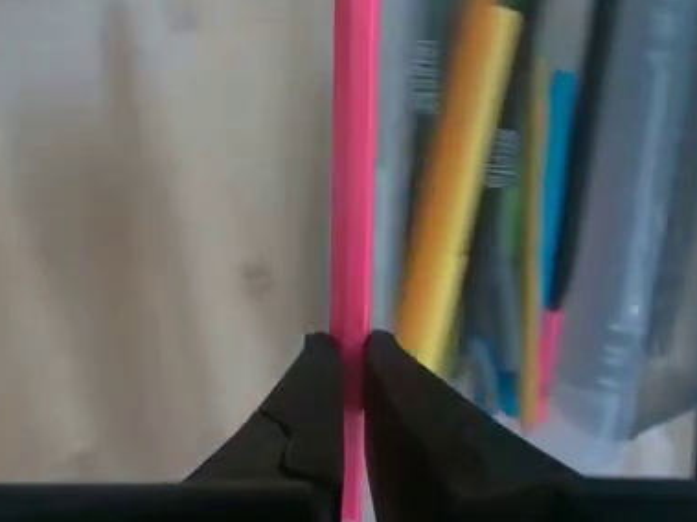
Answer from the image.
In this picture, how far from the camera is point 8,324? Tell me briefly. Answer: 131 mm or so.
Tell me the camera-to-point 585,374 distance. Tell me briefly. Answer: Maybe 251 mm.
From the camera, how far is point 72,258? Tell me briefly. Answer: I'd estimate 138 mm.
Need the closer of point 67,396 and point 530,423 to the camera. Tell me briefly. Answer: It looks like point 67,396 is nearer.
